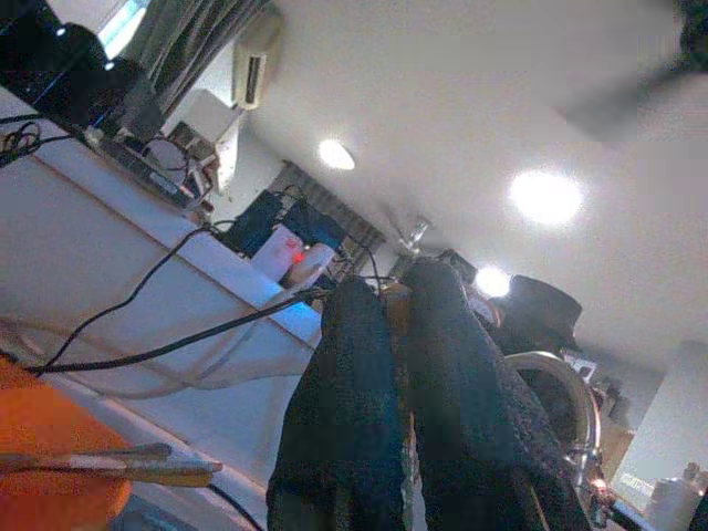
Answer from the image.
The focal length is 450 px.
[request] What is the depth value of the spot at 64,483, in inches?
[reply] about 11.8 in
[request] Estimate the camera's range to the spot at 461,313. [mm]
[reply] about 80 mm
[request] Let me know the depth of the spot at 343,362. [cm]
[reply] about 6.8 cm
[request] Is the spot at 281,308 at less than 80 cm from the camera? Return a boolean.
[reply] true
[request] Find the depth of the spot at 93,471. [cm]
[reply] about 31.0 cm
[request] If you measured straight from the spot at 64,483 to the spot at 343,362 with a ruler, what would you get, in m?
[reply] about 0.331 m
